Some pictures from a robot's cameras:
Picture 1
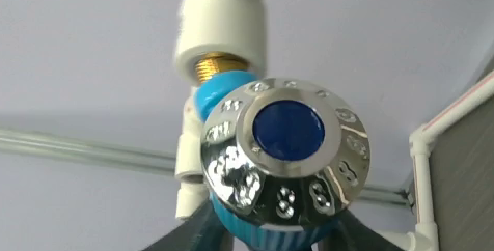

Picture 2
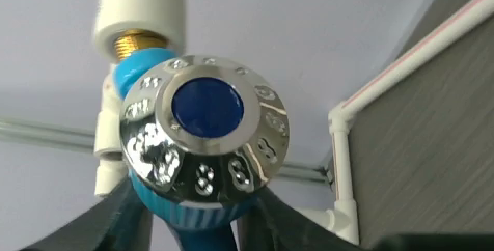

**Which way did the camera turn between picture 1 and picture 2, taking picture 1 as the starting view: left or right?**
right

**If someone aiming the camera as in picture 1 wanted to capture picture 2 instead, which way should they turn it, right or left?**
right

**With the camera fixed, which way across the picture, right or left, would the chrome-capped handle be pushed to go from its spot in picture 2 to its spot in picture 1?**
right

